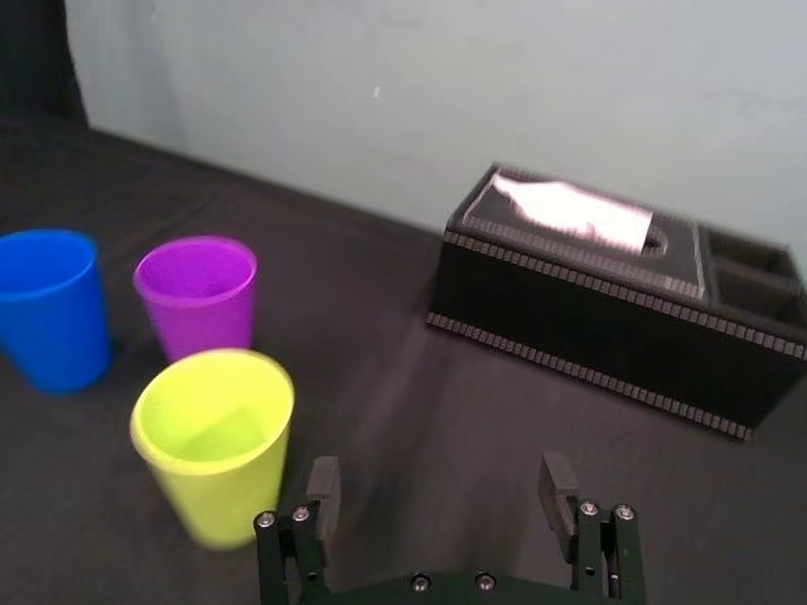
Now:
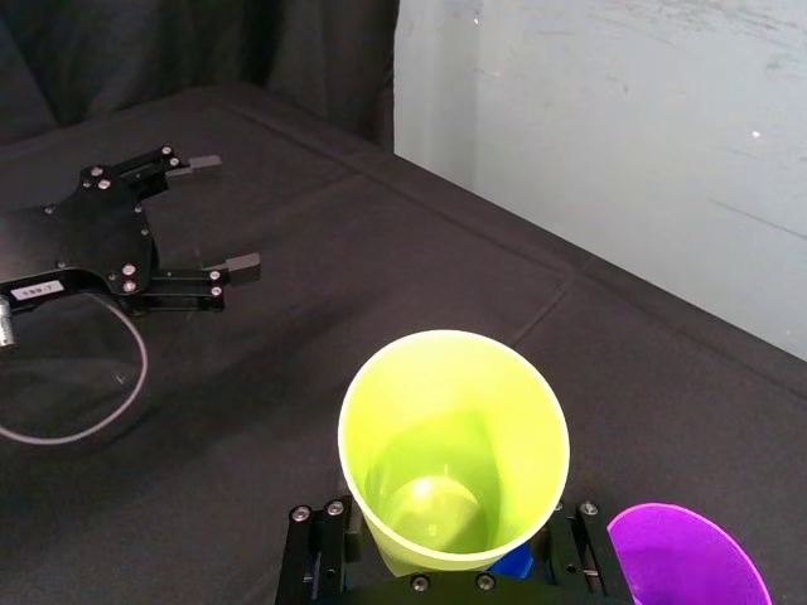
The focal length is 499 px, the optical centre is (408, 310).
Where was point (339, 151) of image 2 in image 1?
[6, 118]
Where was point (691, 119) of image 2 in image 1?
[333, 88]
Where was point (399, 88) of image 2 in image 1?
[100, 90]
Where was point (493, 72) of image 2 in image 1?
[180, 65]
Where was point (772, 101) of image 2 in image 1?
[376, 68]
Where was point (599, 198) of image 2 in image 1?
[291, 166]
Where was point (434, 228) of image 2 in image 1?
[101, 166]
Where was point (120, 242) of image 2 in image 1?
out of view
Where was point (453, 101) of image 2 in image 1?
[153, 96]
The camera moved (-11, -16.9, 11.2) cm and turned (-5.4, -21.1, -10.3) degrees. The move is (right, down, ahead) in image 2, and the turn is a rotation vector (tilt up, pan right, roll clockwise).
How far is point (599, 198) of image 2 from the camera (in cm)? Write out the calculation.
Match in image 1: (291, 166)
Lens distortion: small
Without the rotation = (291, 166) rotated by (5.4, 21.1, 10.3) degrees = (508, 112)
Disparity in x = 508 - 599 = -91 px
Pixels from centre = 508 - 408 = 100 px
Depth = (focal length * move right - pixels from centre * move ahead) / disparity = (499 * (-11) - 100 * 11.2) / (-91) = (-5489 - 1120) / (-91) = -6609 / (-91) = 72.6 cm
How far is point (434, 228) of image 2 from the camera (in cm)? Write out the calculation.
Match in image 1: (101, 166)
Lens distortion: small
Without the rotation = (101, 166) rotated by (5.4, 21.1, 10.3) degrees = (339, 103)
Disparity in y = 103 - 228 = -125 px
Pixels from centre = 103 - 310 = -207 px
Depth = (focal length * move down - pixels from centre * move ahead) / disparity = (499 * (-16.9) - (-207) * 11.2) / (-125) = (-8433.1 - (-2318.4)) / (-125) = -6114.7 / (-125) = 48.9 cm
